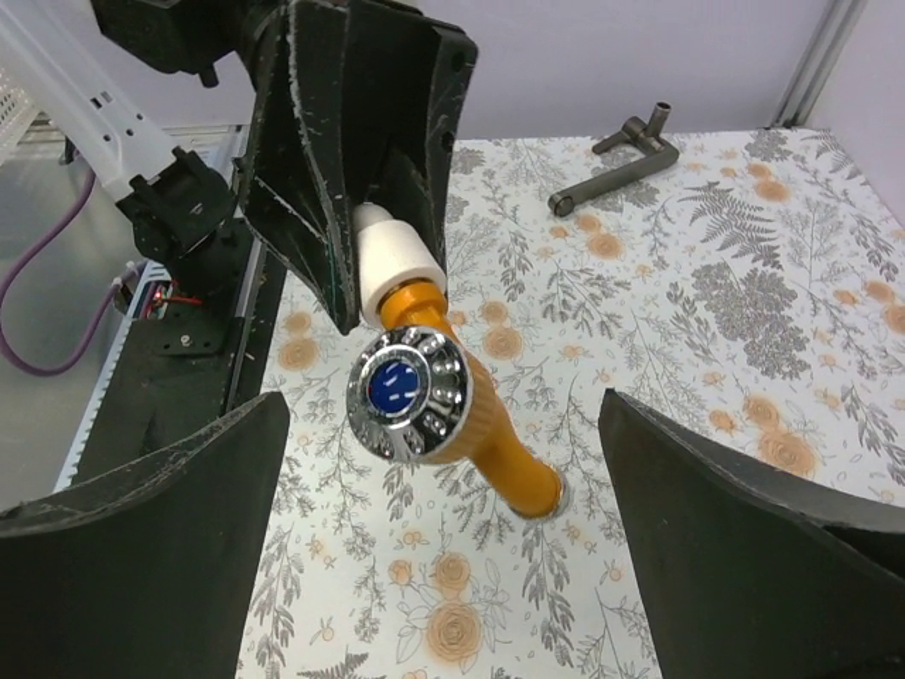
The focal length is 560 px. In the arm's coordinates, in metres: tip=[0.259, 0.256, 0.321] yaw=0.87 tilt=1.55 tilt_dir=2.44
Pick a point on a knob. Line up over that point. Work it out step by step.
Knob: pixel (406, 393)
Going straight down, the gripper lands at: (442, 406)
Gap right in the image ≈ -0.009 m
Gap up in the image ≈ 0.001 m
Image right, in the arm's axes = (cos(yaw), sin(yaw)) = (cos(0.87), sin(0.87)) = (0.645, 0.764)
Image up, in the arm's axes = (-sin(yaw), cos(yaw)) = (-0.764, 0.645)
Move = gap right * image right + gap up * image up = -0.009 * (0.645, 0.764) + 0.001 * (-0.764, 0.645) = (-0.007, -0.006) m
Goal = tip + move = (0.259, 0.256) + (-0.007, -0.006) = (0.252, 0.250) m
Distance to move = sqrt((-0.007)^2 + (-0.006)^2) = 0.009 m
Lined up before the move (within 0.02 m)? 0.009 < 0.02, so yes
